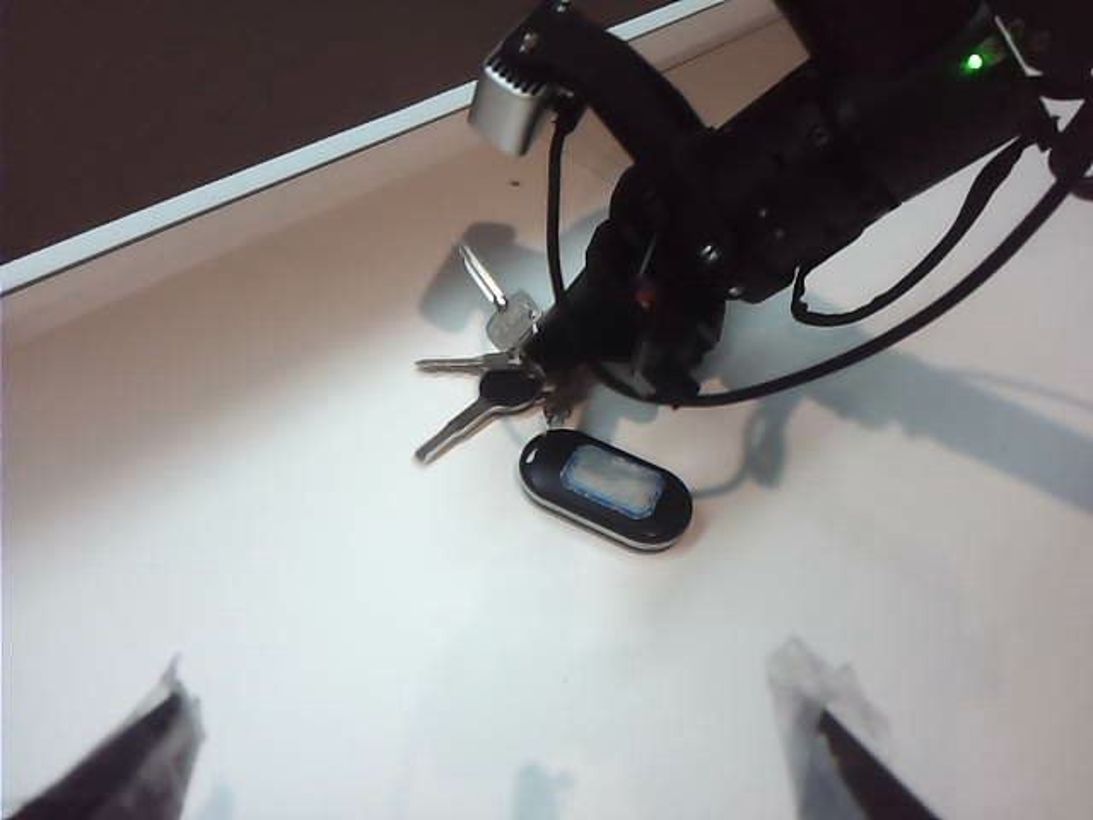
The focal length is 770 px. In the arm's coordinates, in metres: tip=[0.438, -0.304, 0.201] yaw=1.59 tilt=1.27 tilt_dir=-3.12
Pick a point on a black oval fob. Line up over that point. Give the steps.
Black oval fob: at (590, 482)
Spot straight below the gripper: below the image
Gap right in the image ≈ 0.020 m
Gap up in the image ≈ 0.146 m
Image right, in the arm's axes = (cos(yaw), sin(yaw)) = (cos(1.59), sin(1.59)) = (-0.019, 1.000)
Image up, in the arm's axes = (-sin(yaw), cos(yaw)) = (-1.000, -0.019)
Move = gap right * image right + gap up * image up = 0.020 * (-0.019, 1.000) + 0.146 * (-1.000, -0.019) = (-0.146, 0.017) m
New position = tip + move = (0.438, -0.304) + (-0.146, 0.017) = (0.292, -0.287) m
Distance to move = sqrt((-0.146)^2 + 0.017^2) = 0.147 m
Lined up before moving (within 0.02 m)? 0.147 >= 0.02, so no
